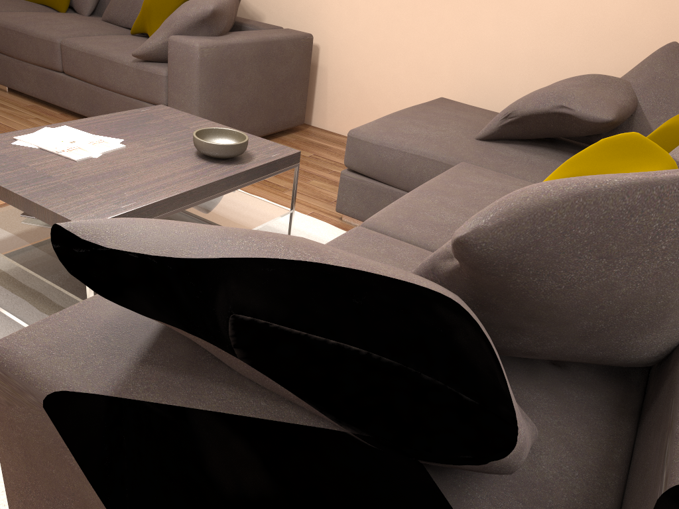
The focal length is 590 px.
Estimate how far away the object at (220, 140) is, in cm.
239.2
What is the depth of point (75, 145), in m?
2.29
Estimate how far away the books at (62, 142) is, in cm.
231.5
